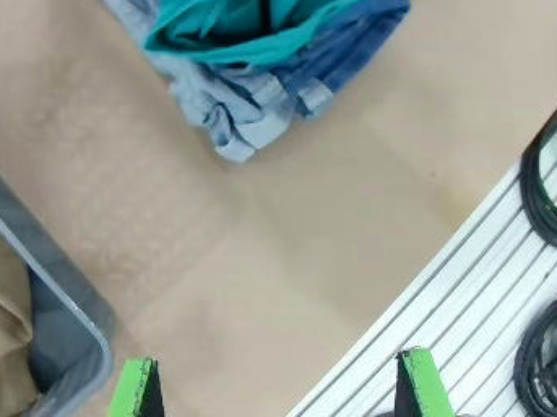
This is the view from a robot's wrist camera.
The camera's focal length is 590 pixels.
Say the depth of the spot at pixel <463, 218>. 51.5 centimetres.
Give me the range from the camera to the spot at pixel <20, 247>. 33.3 centimetres.
Nearer to camera: the spot at pixel <284, 83>, or the spot at pixel <322, 304>? The spot at pixel <284, 83>.
